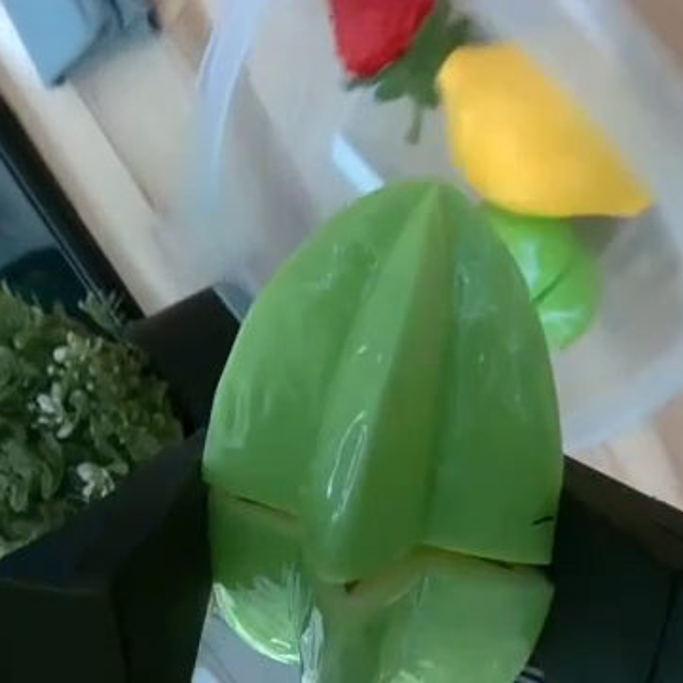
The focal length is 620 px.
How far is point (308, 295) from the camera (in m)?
0.082
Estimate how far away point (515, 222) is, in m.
0.170
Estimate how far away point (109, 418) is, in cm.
24.6
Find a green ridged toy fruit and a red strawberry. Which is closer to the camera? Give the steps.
Green ridged toy fruit: pixel (391, 410), depth ~ 7.5 cm
Red strawberry: pixel (380, 29), depth ~ 16.8 cm
Comparison: 7.5 < 16.8
Closer to the camera: green ridged toy fruit
